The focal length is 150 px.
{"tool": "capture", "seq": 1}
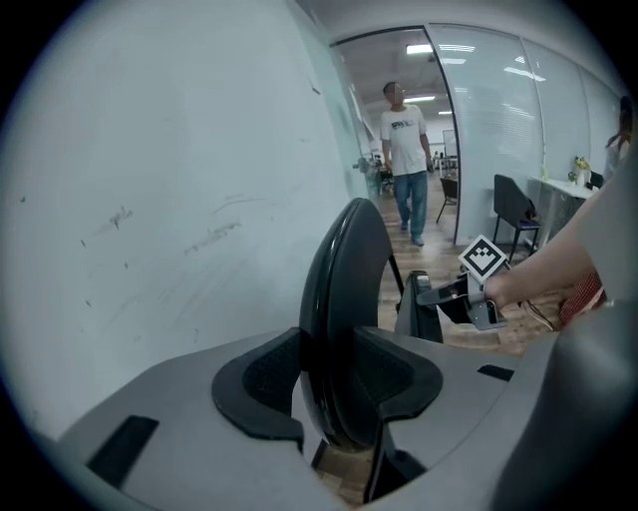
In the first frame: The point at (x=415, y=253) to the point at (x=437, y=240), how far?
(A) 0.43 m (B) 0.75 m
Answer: (A) 0.43 m
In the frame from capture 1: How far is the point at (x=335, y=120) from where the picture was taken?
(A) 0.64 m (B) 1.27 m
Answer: (A) 0.64 m
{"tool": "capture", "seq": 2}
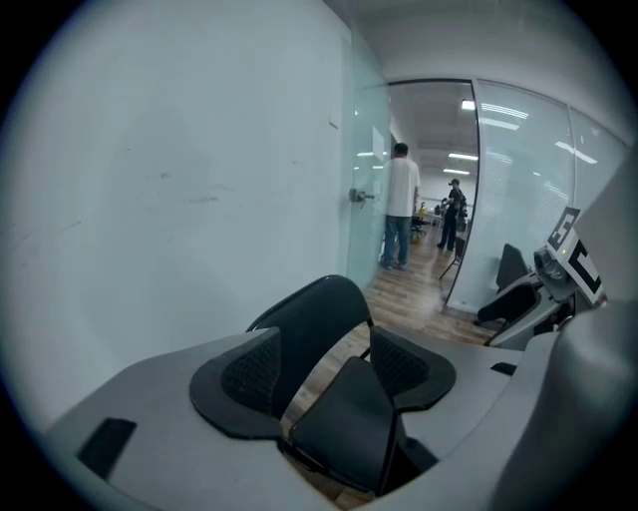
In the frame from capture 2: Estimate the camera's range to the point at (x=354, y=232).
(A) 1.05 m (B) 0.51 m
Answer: (A) 1.05 m
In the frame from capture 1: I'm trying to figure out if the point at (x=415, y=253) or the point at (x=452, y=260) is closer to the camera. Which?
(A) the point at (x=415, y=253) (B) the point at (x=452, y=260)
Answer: (B) the point at (x=452, y=260)
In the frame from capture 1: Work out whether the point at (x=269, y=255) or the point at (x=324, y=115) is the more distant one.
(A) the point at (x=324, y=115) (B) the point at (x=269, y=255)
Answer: (A) the point at (x=324, y=115)
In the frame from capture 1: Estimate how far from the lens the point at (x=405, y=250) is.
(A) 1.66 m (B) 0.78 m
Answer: (A) 1.66 m
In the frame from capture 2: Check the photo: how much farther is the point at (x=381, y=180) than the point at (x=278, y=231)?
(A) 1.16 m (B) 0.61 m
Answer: (B) 0.61 m
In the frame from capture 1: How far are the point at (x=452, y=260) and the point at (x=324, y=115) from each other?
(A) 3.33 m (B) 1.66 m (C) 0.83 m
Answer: (B) 1.66 m
